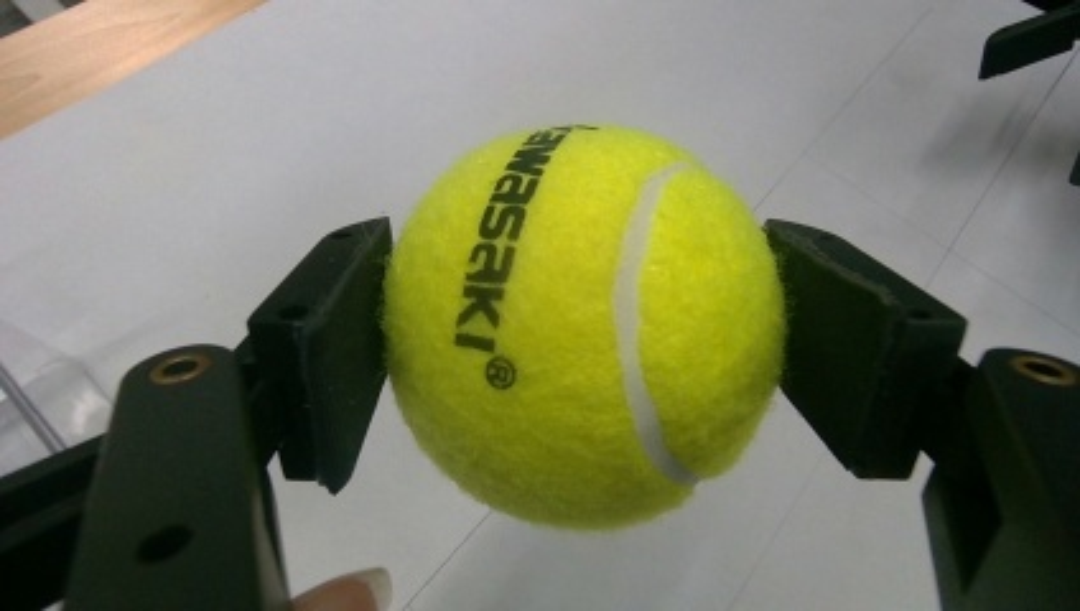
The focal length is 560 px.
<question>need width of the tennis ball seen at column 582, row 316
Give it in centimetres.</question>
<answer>6.6 centimetres</answer>
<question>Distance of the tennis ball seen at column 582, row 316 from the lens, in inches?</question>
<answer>3.0 inches</answer>
